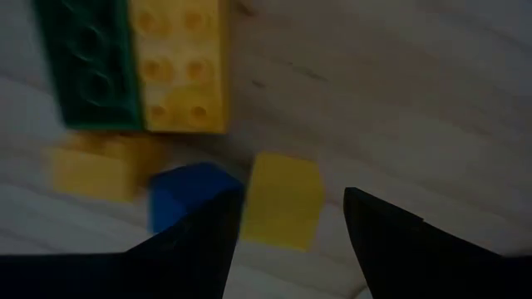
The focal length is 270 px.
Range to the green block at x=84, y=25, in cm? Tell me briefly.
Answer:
The depth of the green block at x=84, y=25 is 9.1 centimetres.
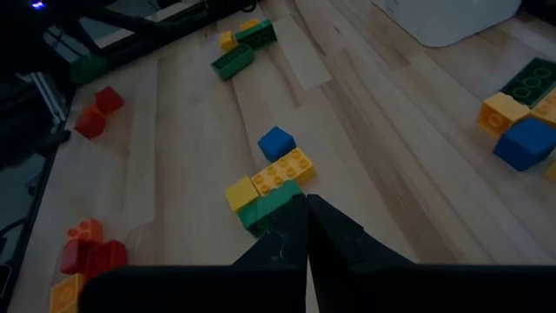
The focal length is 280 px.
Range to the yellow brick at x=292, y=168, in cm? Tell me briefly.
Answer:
The depth of the yellow brick at x=292, y=168 is 29.5 centimetres.
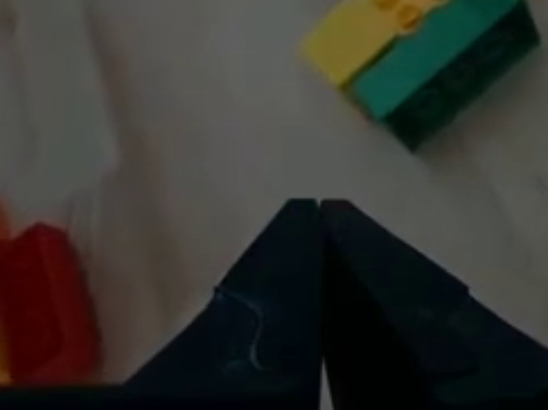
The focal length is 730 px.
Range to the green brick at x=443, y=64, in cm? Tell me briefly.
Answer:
The depth of the green brick at x=443, y=64 is 25.0 centimetres.
